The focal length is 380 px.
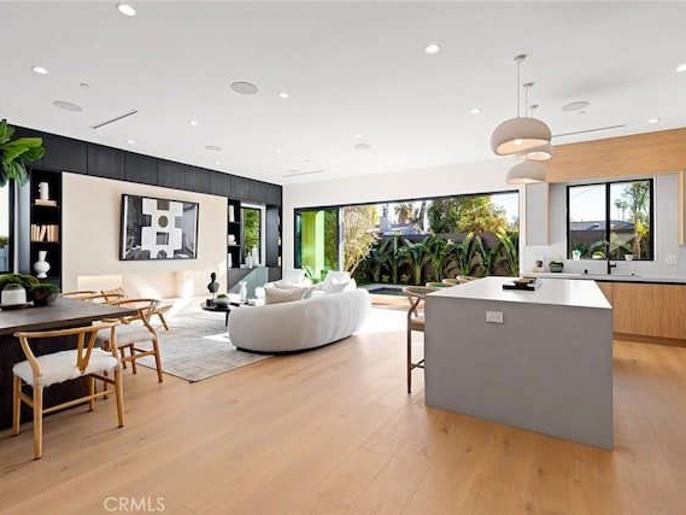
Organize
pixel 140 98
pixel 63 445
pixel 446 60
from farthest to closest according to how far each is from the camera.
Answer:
pixel 140 98 > pixel 446 60 > pixel 63 445

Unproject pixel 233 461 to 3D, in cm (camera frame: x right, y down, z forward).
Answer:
(-65, 121, 225)

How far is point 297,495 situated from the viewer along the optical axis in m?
1.95

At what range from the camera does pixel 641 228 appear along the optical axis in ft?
18.7

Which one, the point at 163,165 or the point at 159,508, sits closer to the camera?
the point at 159,508

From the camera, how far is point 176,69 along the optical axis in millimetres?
3404

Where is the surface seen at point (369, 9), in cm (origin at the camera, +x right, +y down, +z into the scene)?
(18, -168, 259)

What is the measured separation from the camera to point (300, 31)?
286cm

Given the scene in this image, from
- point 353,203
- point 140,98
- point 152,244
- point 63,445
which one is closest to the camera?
point 63,445

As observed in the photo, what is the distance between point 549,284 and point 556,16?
2.28 m

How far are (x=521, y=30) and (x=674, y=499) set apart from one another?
304 cm

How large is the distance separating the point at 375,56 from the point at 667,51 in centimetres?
235

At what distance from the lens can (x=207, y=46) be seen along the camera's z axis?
3033 mm

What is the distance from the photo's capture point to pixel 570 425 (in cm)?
251

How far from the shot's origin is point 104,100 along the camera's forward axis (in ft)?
13.4

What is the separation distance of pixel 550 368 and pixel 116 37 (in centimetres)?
395

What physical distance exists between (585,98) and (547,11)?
1.91 metres

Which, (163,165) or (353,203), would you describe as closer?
(163,165)

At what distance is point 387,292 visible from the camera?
403 inches

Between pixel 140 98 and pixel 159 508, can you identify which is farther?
pixel 140 98

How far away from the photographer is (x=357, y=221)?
10112mm

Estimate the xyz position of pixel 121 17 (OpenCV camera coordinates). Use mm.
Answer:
(-1561, -1686, 2638)

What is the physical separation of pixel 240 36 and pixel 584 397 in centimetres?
349
